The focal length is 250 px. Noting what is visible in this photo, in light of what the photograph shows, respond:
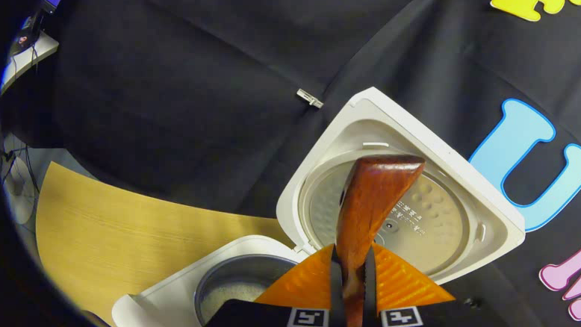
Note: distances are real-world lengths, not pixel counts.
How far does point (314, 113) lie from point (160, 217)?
1.972 ft

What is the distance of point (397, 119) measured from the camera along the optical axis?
0.537ft

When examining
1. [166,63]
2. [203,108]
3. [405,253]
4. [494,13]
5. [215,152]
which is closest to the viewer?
[405,253]

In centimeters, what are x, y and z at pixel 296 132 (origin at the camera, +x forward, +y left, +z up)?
(80.8, -2.0, 11.8)

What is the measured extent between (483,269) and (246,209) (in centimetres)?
89.5

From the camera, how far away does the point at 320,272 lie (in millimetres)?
105

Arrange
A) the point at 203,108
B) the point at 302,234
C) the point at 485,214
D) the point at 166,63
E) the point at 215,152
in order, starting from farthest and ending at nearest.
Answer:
the point at 215,152, the point at 203,108, the point at 166,63, the point at 302,234, the point at 485,214

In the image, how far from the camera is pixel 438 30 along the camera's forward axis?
48.7cm

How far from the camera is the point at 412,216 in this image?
19.6 centimetres

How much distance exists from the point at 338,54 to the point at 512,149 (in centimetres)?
64.0

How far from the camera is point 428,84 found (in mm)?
529

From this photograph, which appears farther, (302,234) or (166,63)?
(166,63)

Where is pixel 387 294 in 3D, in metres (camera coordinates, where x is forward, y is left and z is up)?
(0.078, -0.034, -0.062)

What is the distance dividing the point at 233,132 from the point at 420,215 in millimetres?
816

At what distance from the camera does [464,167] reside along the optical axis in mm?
152

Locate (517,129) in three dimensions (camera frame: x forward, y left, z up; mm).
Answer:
(375, -529, 76)

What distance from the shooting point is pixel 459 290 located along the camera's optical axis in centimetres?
42.9

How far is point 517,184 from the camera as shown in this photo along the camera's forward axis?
0.367 metres

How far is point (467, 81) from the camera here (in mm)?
456

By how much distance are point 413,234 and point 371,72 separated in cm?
59.4

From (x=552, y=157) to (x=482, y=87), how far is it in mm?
280

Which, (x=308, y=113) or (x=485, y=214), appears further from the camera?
(x=308, y=113)

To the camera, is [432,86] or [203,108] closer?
[432,86]
